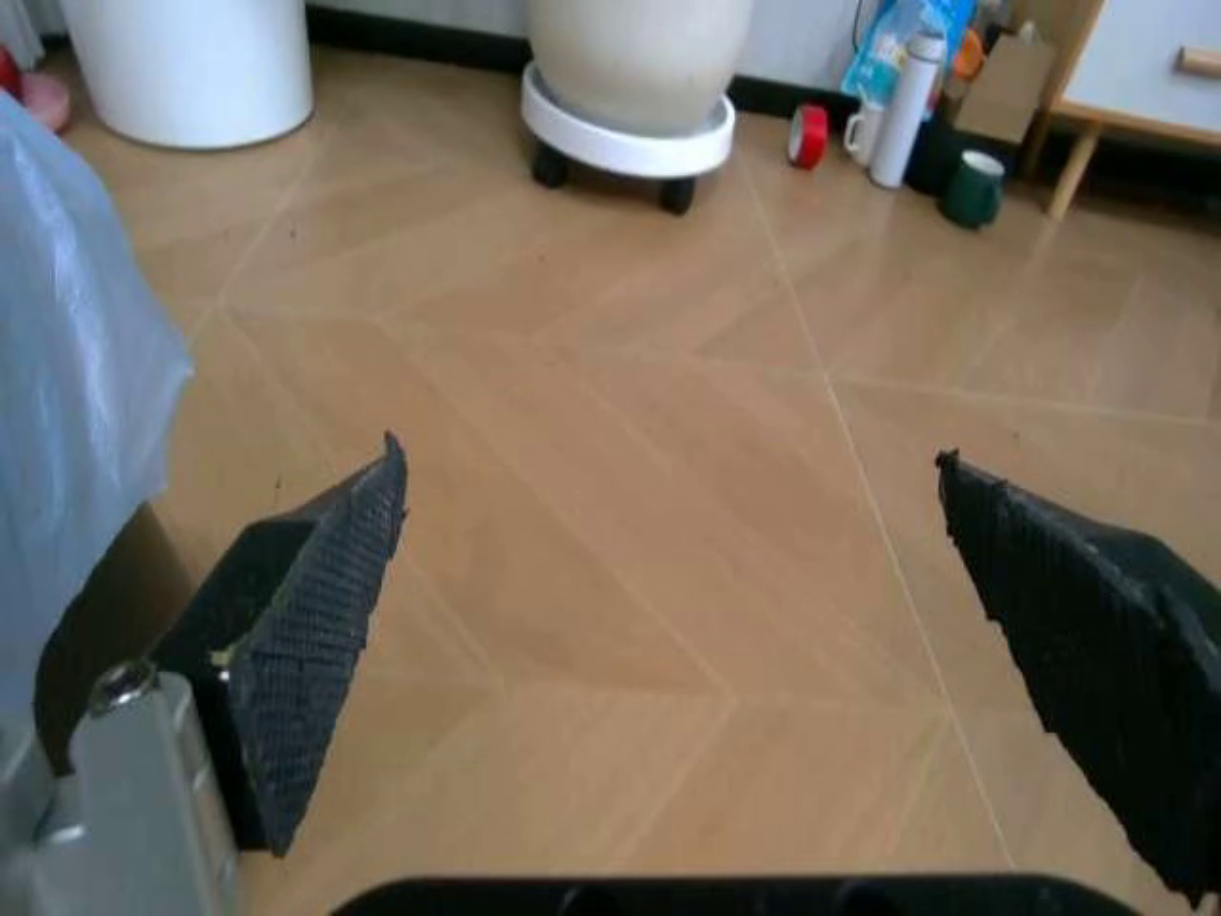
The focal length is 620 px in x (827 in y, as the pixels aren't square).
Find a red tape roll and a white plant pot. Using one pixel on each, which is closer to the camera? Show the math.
Red tape roll: pixel (807, 134), depth ≈ 124.8 cm
White plant pot: pixel (634, 65), depth ≈ 91.8 cm
Compare the depths: 91.8 < 124.8
Closer to the camera: white plant pot
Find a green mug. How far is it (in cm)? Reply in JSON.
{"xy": [973, 195], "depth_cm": 118.5}
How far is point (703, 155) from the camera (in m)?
1.022
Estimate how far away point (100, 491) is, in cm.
20.3
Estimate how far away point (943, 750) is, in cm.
53.3
